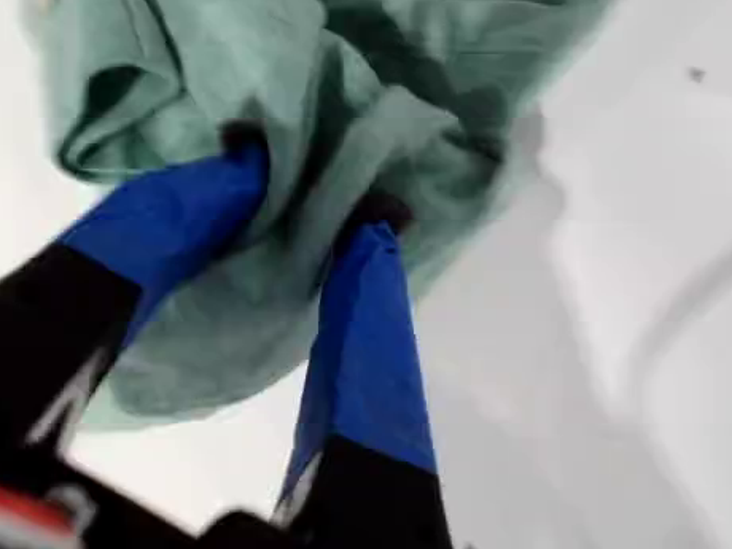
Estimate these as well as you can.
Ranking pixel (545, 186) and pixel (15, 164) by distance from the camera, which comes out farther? pixel (15, 164)
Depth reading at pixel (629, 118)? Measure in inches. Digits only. 7
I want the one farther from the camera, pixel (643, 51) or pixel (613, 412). pixel (613, 412)
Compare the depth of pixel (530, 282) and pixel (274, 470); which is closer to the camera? pixel (530, 282)
